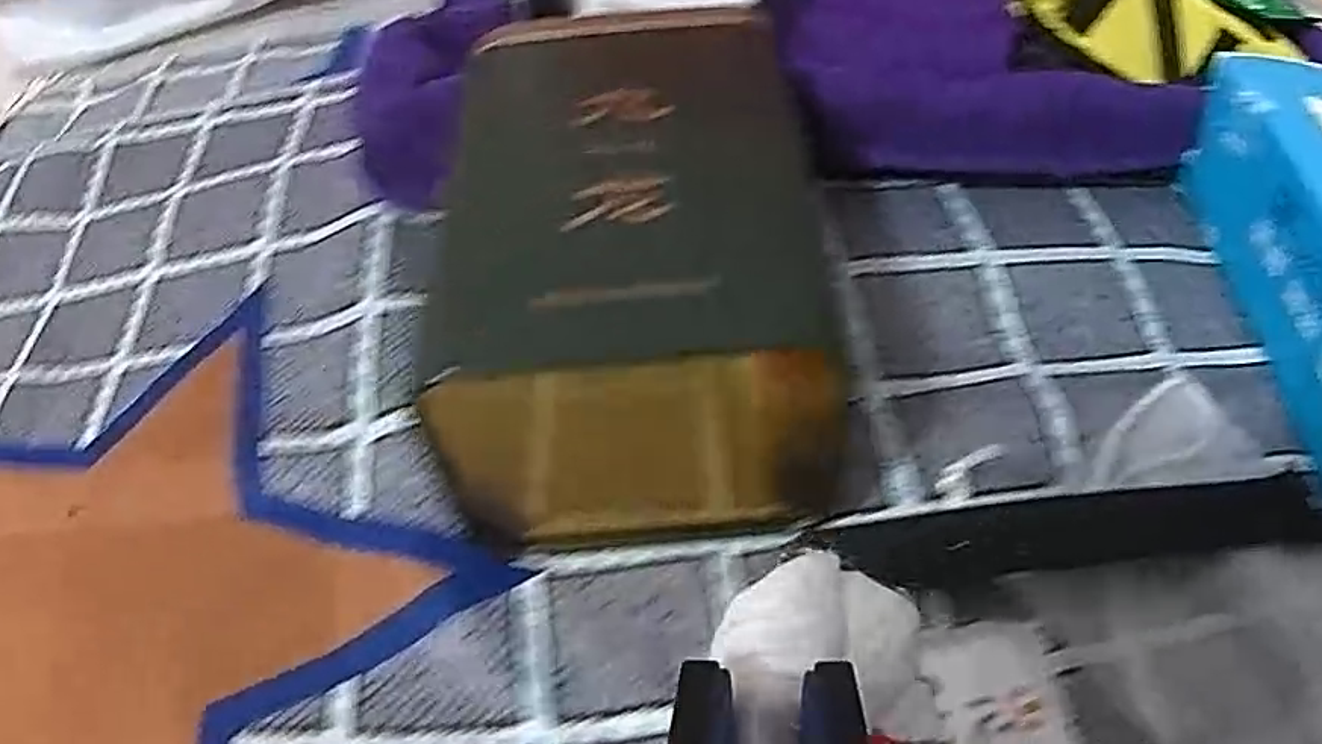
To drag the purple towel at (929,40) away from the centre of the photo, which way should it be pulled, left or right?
right
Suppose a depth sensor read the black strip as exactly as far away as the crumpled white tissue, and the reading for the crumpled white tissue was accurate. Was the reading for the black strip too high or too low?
too low
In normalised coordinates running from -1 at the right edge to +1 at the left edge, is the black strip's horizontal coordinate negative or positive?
negative
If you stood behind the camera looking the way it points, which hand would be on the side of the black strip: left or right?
right
